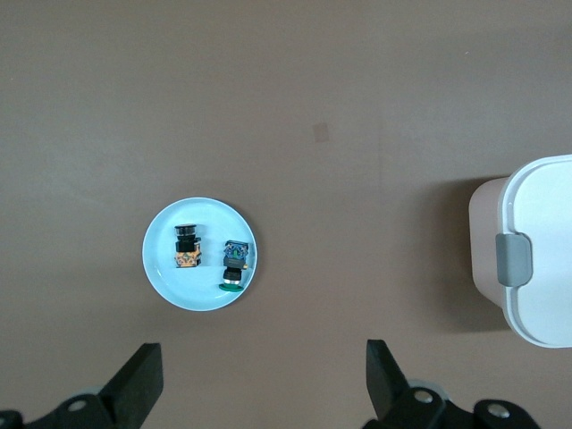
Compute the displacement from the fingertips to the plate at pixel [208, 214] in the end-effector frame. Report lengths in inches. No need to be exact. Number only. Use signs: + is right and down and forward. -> [-5, -1, 16]
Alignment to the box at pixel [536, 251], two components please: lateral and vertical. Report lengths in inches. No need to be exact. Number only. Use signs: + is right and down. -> [12, 0]
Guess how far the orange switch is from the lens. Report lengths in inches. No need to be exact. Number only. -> 21
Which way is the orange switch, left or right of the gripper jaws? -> left
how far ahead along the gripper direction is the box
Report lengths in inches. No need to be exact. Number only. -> 10
